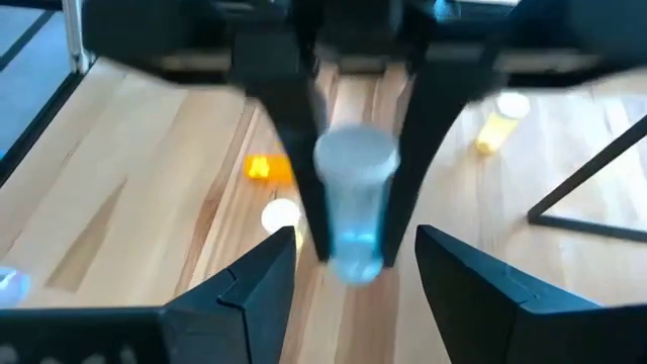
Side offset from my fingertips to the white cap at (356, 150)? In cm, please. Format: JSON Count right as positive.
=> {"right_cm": -0.2}
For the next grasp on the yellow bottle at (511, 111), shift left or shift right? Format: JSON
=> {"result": "right"}
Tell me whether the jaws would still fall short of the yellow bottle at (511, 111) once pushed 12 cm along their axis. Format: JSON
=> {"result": true}
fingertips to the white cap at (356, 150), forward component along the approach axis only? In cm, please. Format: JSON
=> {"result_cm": 0.5}
